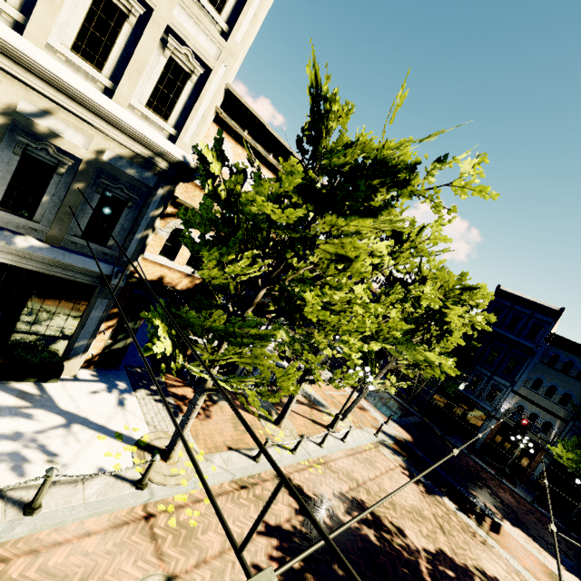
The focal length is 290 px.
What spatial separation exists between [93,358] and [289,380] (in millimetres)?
6679

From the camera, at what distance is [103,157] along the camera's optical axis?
23.5 ft

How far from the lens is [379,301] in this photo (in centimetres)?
1055

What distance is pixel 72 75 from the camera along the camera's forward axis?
6.11 meters

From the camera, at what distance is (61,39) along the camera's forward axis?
6031 millimetres

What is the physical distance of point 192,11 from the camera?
7.00 metres

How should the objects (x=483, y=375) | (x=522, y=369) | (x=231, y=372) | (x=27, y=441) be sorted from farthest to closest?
(x=483, y=375) > (x=522, y=369) > (x=231, y=372) > (x=27, y=441)

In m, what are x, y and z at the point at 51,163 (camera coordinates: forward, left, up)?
(6.70, 5.52, 2.92)

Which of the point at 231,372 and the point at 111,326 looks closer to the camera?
the point at 111,326

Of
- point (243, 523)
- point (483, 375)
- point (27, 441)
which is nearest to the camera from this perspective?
point (27, 441)

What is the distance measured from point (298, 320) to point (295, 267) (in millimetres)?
2470

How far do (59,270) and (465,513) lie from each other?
771 inches

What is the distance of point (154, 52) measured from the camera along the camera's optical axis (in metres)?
7.04

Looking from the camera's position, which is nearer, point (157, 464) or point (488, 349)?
point (157, 464)

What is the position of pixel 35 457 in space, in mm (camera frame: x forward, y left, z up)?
(6219, 5451, -3566)

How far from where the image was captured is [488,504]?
1666cm

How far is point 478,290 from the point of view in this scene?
12.8 metres

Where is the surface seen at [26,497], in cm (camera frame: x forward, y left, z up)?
(549, 498, -390)

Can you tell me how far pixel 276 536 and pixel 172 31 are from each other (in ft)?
42.7

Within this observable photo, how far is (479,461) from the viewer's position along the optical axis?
22.9 metres

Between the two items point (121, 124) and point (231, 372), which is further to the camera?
point (231, 372)

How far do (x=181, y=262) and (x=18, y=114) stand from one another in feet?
16.9

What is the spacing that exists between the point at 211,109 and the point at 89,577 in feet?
34.8
